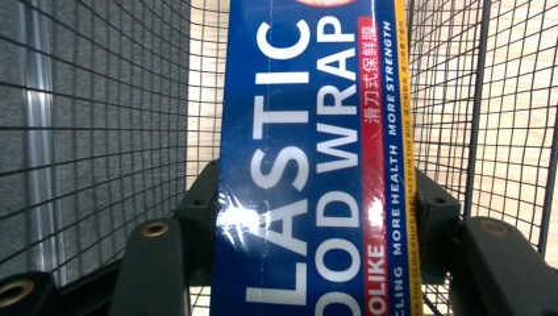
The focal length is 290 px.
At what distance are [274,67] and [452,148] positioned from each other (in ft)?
0.930

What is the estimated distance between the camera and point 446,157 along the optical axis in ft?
0.974

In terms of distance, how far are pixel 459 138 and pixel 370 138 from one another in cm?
27.7

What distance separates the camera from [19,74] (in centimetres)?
100.7

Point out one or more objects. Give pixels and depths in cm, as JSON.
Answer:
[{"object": "box", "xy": [296, 132], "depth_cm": 7.6}]

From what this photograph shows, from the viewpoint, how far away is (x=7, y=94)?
1027 mm

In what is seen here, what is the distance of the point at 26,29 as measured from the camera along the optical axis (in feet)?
3.073

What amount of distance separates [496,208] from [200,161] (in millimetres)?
317

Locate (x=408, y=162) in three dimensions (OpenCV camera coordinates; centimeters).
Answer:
(3.3, 0.1, 7.3)

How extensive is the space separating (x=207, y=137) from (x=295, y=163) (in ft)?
0.771

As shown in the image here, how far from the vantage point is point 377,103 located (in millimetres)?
75

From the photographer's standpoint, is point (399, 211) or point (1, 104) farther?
point (1, 104)

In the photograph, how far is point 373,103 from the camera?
75mm

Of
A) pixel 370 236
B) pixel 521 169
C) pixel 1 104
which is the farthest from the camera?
pixel 1 104

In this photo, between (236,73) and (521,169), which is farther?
(521,169)

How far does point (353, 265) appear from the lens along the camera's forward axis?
0.068 m

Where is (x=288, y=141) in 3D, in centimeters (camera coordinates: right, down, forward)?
(0.3, -0.4, 7.6)

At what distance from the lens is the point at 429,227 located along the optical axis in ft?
0.232
